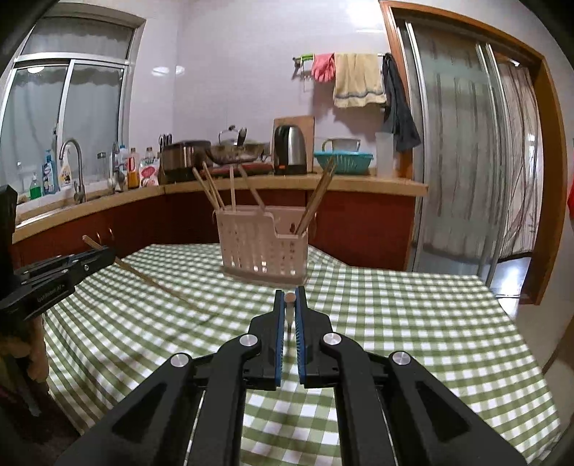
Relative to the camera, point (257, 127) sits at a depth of 131.9 cm.
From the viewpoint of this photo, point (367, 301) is 36.6 cm away.
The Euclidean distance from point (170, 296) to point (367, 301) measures 37.5 cm.
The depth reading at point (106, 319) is 28.9 cm.
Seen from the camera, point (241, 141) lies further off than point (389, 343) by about 63.5 cm.
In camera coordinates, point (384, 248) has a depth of 71.4 cm.
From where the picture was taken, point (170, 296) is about 38.8 cm away.
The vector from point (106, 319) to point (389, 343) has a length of 48.1 cm.
